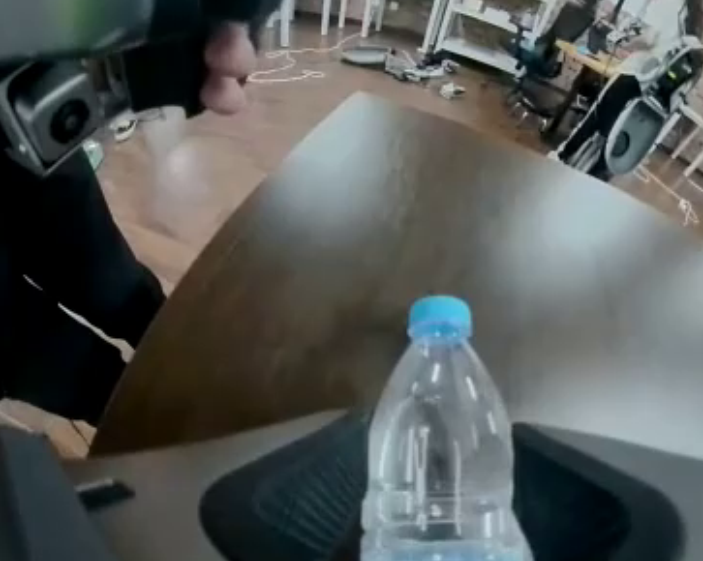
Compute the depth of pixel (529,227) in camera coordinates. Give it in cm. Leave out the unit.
25.6

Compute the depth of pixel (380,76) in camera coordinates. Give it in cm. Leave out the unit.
229.0

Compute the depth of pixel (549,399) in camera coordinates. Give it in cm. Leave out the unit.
16.6

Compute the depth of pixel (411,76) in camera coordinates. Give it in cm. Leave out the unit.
230.1

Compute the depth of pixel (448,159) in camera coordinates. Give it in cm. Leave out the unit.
31.2

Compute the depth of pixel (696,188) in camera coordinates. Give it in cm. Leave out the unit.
188.3

